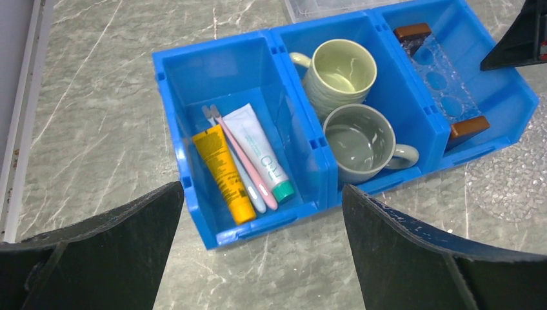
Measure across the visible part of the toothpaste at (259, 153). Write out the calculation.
Actual span ≈ 15.3 cm
Endpoints: (235, 110), (285, 200)
Apparent span = sqrt((285 - 235)^2 + (200 - 110)^2) = 103 px
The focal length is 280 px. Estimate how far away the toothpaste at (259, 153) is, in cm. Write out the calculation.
Distance from the camera = focal length * actual span / apparent span = 280 * 15.3 / 103 = 41.6 cm
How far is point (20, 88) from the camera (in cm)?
45.2
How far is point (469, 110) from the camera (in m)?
0.411
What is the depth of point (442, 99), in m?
0.413
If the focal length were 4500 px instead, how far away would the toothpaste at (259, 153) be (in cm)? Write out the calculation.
Distance from the camera = focal length * actual span / apparent span = 4500 * 15.3 / 103 = 668.4 cm
